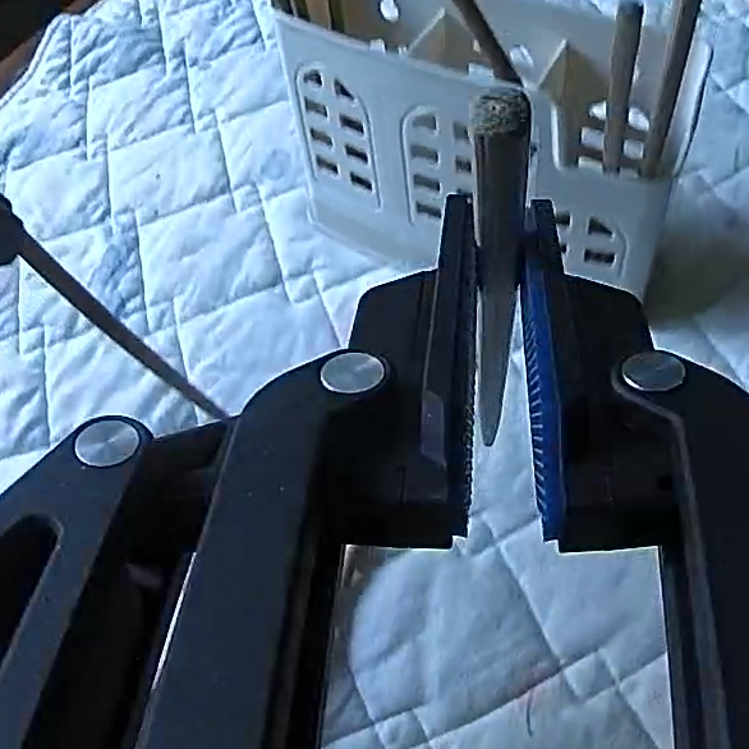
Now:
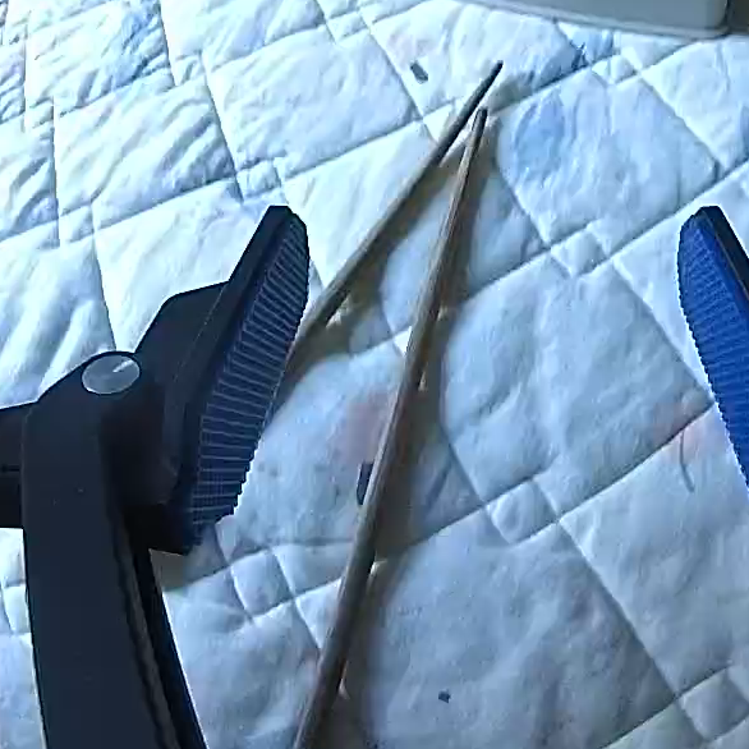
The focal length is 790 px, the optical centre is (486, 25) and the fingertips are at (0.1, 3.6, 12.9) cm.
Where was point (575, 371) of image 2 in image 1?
[454, 636]
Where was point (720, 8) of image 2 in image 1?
[639, 298]
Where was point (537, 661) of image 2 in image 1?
out of view
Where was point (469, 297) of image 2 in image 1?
[379, 567]
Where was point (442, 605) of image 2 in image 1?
out of view
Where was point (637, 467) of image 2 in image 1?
[492, 711]
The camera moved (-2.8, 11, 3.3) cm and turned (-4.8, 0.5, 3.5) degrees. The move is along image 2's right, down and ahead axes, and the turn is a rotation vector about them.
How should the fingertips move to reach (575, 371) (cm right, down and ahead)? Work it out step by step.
Match in image 1: (454, 636)
Lens distortion: too large to triangulate
Depth ≈ 22.4 cm
Right of the camera ≈ 2.7 cm
Down from the camera ≈ 10.6 cm
Offset = (right, down, depth) - fingertips = (2.7, 10.6, 22.4) - (0.1, 3.6, 12.9) = (2.6, 7.0, 9.5) cm
Between the fingers? no
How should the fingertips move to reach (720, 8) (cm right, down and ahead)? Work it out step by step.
Match in image 1: (639, 298)
Lens distortion: too large to triangulate
Depth ≈ 33.9 cm
Right of the camera ≈ 10.3 cm
Down from the camera ≈ -0.8 cm
Offset = (right, down, depth) - fingertips = (10.3, -0.8, 33.9) - (0.1, 3.6, 12.9) = (10.2, -4.4, 21.0) cm
Between the fingers? no
